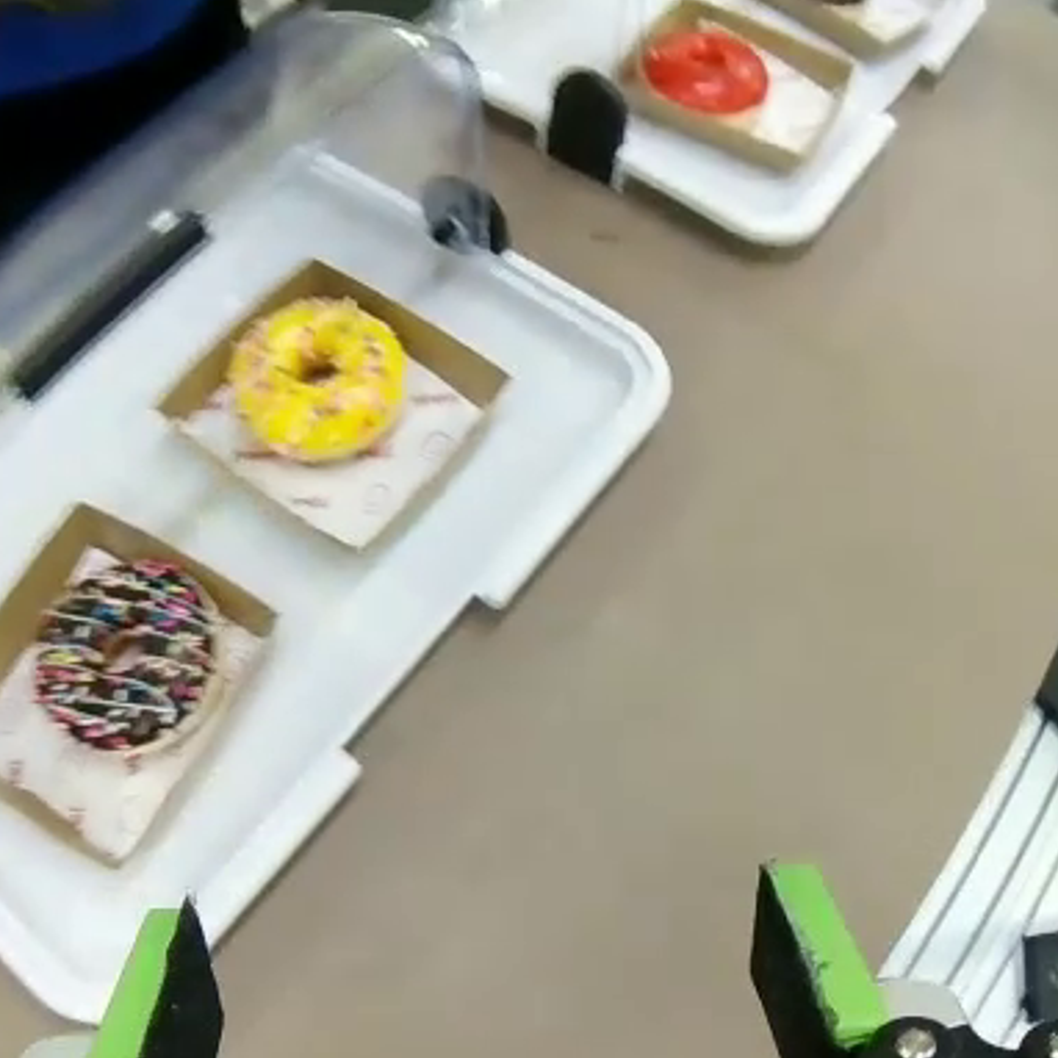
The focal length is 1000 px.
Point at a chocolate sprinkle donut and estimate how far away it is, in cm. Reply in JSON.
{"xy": [128, 641], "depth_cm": 44.9}
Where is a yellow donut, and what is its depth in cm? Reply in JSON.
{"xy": [319, 366], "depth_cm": 52.6}
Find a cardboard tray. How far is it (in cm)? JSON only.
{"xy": [87, 530], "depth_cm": 49.2}
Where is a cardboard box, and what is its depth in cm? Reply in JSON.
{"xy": [738, 137], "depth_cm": 58.3}
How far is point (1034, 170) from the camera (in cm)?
62.3
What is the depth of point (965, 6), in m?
0.672
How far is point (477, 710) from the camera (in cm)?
47.9
